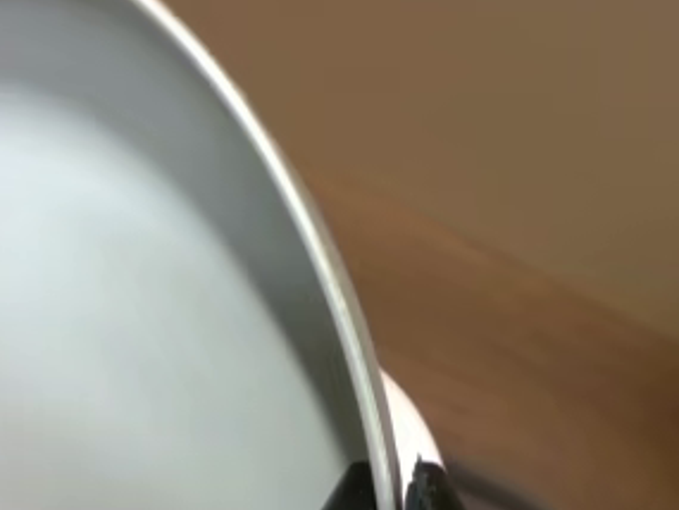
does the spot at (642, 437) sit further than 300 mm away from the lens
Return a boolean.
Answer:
true
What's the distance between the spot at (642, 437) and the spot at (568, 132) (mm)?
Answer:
266
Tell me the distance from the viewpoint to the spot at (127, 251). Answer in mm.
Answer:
132
